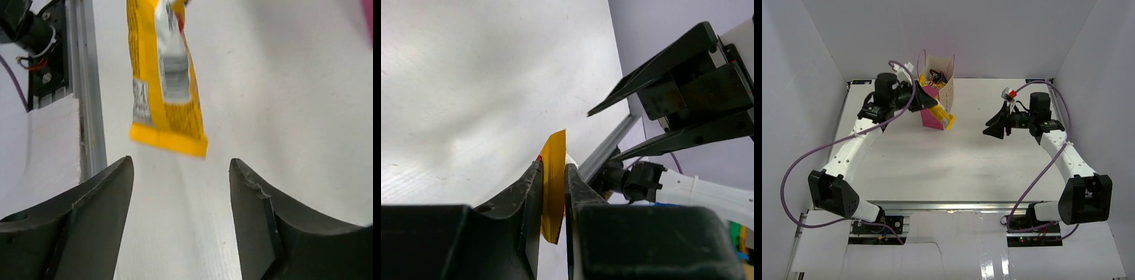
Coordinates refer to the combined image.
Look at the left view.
> Along the direction of approach, how far does the pack at (164, 74) lie ahead of the tips?
5.8 centimeters
> Quick one: is the pack at (164, 74) leftward of the tool tip? Yes or no?
Yes
